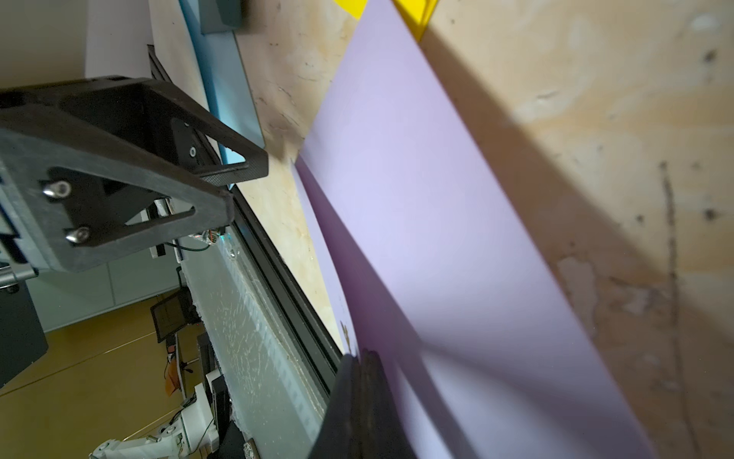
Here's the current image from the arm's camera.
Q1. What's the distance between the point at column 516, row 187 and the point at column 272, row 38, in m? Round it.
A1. 0.16 m

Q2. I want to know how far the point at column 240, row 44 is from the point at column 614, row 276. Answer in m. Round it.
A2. 0.24 m

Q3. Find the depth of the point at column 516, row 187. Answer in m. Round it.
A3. 0.08 m

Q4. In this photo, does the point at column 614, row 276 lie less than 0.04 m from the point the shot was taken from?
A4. No

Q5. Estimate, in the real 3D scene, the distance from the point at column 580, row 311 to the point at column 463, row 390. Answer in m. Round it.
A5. 0.05 m

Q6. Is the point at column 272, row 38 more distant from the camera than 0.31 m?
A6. No

